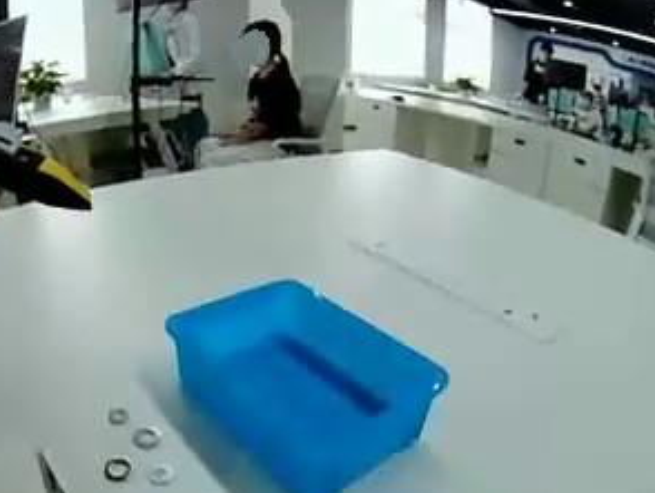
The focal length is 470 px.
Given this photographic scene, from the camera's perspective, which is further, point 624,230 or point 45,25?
point 45,25

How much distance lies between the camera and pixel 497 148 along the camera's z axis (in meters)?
2.586

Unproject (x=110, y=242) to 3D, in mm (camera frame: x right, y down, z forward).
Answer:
(-282, -12, 572)

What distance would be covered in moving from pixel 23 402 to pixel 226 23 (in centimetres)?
467.7

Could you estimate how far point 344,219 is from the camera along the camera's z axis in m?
0.710

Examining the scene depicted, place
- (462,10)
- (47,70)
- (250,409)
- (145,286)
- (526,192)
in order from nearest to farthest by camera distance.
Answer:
(250,409)
(145,286)
(526,192)
(47,70)
(462,10)

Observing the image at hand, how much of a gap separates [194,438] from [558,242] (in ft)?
2.251

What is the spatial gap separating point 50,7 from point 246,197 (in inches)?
152.60

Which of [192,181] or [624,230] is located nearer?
[192,181]

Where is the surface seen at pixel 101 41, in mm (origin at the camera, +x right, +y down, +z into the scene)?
(-1897, -1918, 3591)

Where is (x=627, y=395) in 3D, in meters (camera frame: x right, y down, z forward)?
(0.292, 0.124, 0.367)

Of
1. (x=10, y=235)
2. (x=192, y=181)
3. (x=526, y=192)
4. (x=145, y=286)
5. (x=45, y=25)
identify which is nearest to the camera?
(x=145, y=286)

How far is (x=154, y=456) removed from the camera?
0.852ft

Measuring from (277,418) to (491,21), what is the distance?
21.913 feet

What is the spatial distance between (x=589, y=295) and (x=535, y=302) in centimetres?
11.1

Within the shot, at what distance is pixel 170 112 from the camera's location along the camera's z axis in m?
2.296

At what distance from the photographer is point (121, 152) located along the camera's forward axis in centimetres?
241.4

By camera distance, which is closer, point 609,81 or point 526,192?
point 526,192

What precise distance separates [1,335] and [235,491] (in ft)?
0.919

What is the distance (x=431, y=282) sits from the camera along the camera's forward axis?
53.6cm

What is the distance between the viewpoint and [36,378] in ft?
1.013

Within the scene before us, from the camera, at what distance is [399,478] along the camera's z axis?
0.268 meters

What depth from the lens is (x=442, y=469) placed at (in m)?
0.278
